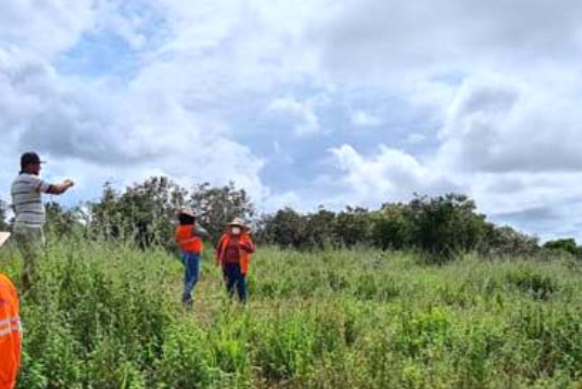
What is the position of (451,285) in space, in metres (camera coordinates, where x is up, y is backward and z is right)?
(-1.59, -10.54, 2.59)

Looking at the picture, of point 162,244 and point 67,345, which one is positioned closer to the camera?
point 67,345

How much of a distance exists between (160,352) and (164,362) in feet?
1.32

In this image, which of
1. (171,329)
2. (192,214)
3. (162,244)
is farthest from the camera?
(192,214)

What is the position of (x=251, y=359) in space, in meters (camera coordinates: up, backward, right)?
(-1.54, -5.42, -0.38)

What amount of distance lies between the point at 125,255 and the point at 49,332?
5.67 ft

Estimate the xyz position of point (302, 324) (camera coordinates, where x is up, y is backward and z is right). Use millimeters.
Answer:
(-1340, -6116, 87)

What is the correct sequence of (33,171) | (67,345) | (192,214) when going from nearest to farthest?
(67,345), (33,171), (192,214)

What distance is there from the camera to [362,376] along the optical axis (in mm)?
5054

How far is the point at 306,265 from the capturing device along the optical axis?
12.9 m

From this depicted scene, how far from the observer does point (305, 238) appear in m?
25.6

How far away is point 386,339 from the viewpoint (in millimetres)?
5951

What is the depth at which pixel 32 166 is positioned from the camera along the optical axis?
5785 mm

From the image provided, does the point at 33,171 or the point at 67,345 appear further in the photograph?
the point at 33,171

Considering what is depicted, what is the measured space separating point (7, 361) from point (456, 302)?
7.83 meters

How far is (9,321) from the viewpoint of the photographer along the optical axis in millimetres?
2590

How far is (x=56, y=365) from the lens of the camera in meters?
3.87

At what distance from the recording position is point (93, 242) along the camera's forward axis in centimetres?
598

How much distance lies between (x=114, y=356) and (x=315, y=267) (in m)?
8.28

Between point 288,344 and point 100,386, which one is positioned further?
point 288,344

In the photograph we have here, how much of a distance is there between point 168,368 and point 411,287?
668 centimetres

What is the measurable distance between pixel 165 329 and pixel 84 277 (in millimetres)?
967

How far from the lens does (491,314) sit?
763 cm
